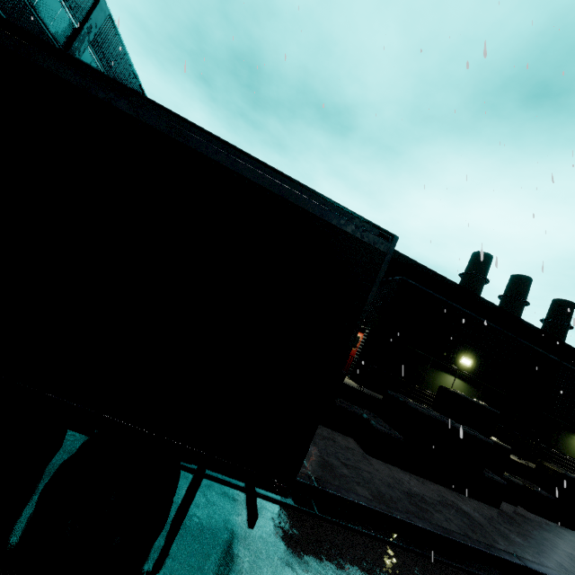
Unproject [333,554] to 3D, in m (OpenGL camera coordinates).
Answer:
(0.67, -3.86, -4.15)

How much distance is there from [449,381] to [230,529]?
12.7 m

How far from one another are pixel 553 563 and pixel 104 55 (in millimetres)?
30820

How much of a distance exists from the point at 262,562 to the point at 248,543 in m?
0.28

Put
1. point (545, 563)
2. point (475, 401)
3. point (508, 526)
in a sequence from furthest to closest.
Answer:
point (475, 401)
point (508, 526)
point (545, 563)

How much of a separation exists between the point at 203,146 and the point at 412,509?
25.7 ft

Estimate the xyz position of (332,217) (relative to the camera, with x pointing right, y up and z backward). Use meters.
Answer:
(0.47, 0.72, -2.97)

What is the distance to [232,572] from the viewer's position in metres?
3.16

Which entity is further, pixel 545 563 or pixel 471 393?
pixel 471 393

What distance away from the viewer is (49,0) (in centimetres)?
1427

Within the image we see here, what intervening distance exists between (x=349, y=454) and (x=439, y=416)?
371 cm

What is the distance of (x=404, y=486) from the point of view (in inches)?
287

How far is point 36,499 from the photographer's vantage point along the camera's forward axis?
2965 mm

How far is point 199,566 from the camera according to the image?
3057 millimetres

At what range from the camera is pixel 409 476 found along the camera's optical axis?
8203 millimetres

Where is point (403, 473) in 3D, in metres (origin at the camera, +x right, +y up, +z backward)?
(3.33, -5.33, -8.22)

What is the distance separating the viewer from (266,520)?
4.20 meters

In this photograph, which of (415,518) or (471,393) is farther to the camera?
(471,393)

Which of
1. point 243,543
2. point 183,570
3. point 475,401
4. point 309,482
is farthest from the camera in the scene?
point 475,401

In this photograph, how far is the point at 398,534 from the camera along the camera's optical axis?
5.35 meters

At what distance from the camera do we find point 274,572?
341 centimetres

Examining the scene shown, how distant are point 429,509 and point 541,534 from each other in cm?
530

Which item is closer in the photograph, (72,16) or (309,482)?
(309,482)
